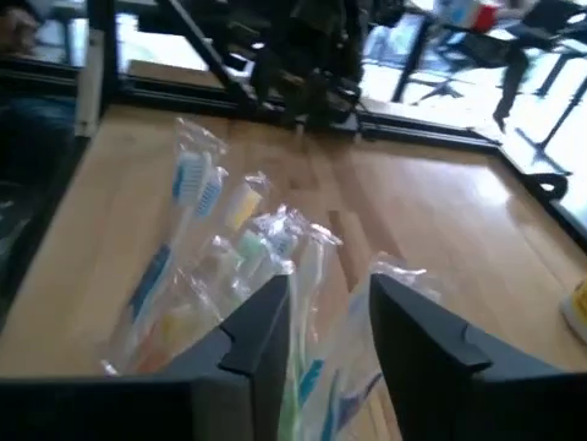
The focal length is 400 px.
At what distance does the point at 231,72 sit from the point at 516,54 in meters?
2.890

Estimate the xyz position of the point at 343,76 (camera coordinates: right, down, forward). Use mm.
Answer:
(77, -223, 610)

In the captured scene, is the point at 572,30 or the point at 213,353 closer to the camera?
the point at 213,353

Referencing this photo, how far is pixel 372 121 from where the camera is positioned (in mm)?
739

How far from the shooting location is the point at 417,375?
2.90 inches

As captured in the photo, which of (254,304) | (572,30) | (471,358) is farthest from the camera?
(572,30)

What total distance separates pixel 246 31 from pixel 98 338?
78.4 centimetres

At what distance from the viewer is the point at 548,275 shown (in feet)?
1.766

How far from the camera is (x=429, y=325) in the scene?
7.3cm

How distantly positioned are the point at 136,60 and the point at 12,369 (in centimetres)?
58.4

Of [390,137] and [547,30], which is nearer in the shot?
[390,137]

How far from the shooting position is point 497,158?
2.584 ft

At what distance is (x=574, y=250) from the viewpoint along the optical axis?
0.599 m

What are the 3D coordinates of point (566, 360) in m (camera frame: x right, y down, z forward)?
(0.300, 0.154, 0.426)

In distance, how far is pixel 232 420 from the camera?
0.047 metres

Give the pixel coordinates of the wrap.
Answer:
(287,233)

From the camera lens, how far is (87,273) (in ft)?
1.232

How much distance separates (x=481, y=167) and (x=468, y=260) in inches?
11.69
